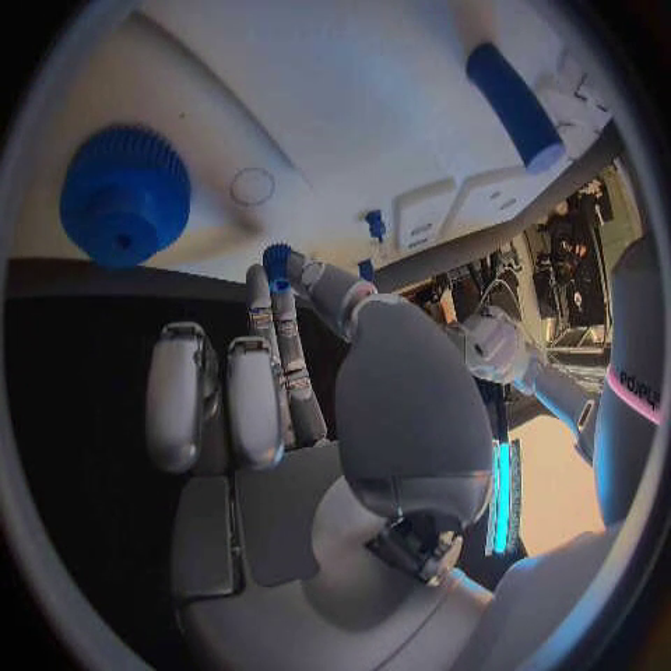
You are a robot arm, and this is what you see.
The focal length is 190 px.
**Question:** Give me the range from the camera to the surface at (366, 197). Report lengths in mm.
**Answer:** 122 millimetres.

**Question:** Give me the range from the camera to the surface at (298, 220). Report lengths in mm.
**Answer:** 131 millimetres.

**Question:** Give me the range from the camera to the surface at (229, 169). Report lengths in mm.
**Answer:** 72 millimetres.

